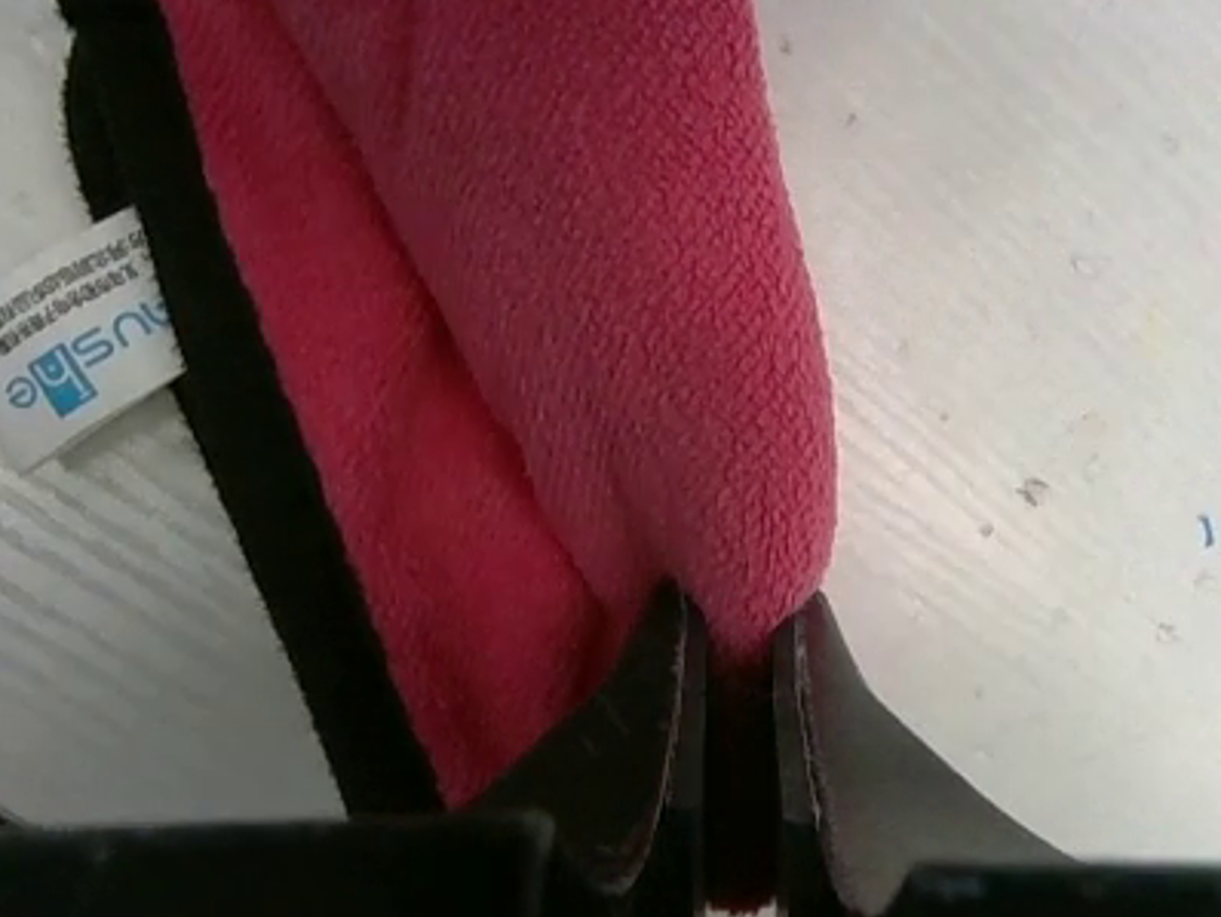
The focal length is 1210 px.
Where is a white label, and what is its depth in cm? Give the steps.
Position in the image: (59, 348)
Edges: (26, 266), (117, 411)
Apparent span = √((117 − 26)² + (411 − 266)²) = 171 px
Actual span ≈ 2.1 cm
Depth = focal length × actual span / apparent span = 1210 × 2.1 / 171 = 14.9 cm
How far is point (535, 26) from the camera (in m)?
0.137
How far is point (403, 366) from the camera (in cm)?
15.2
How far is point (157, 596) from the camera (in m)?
0.153
